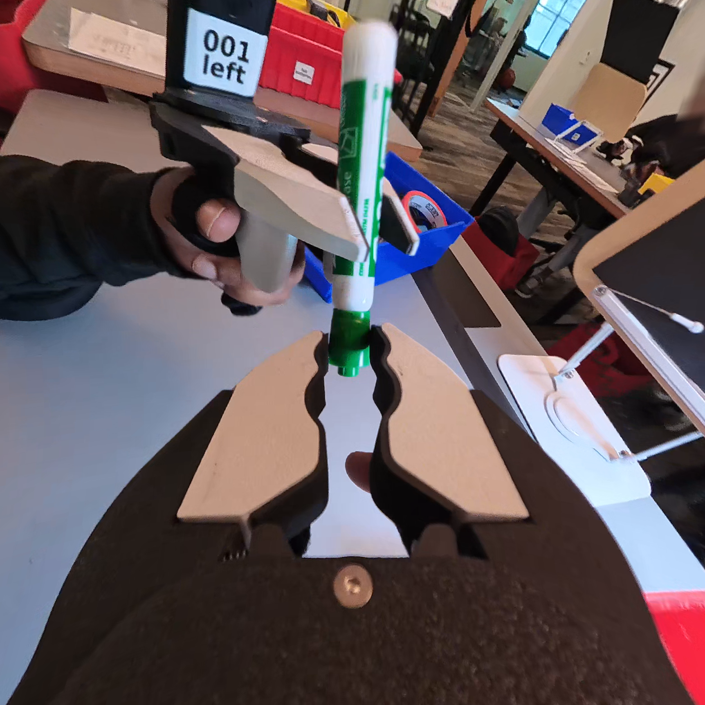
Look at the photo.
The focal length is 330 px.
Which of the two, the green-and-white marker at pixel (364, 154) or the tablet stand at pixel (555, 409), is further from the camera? tablet stand
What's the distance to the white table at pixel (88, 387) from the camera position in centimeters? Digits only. 29.2
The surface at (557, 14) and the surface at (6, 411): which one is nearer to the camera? surface at (6, 411)
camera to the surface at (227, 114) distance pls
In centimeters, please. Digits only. 15.0
